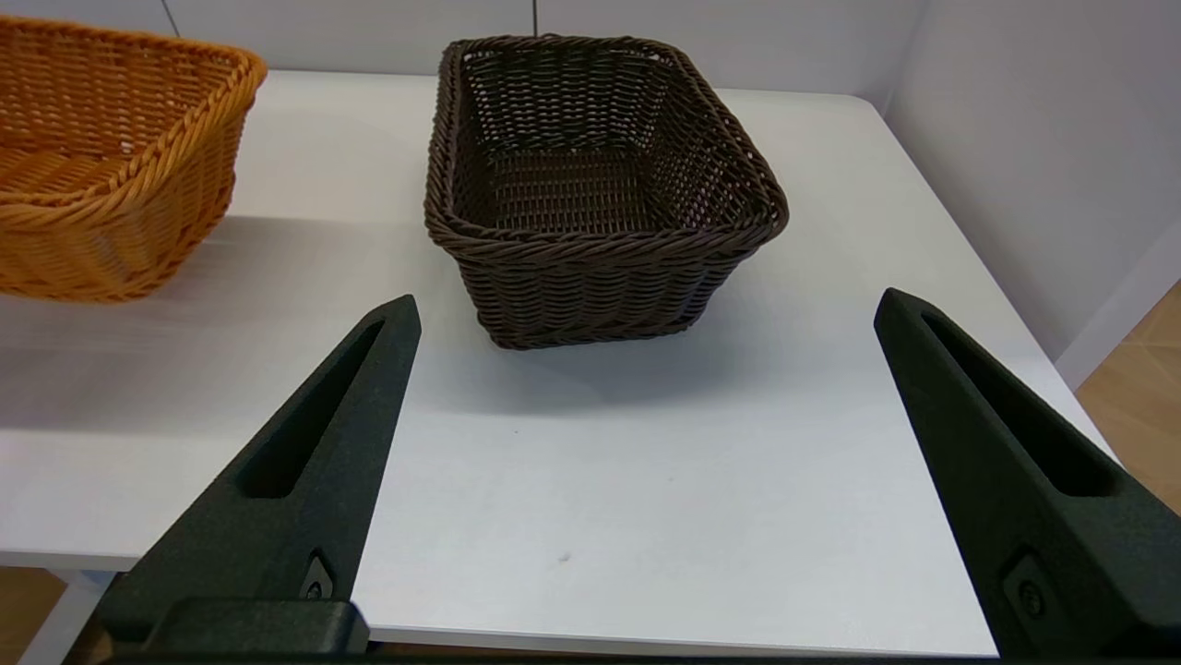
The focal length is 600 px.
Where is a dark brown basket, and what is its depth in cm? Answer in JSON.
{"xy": [604, 195], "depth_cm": 50.2}
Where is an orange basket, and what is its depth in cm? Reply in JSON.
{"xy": [125, 102], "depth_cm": 42.4}
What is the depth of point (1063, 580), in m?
0.071
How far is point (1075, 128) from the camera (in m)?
0.420
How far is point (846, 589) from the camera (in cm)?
26.3
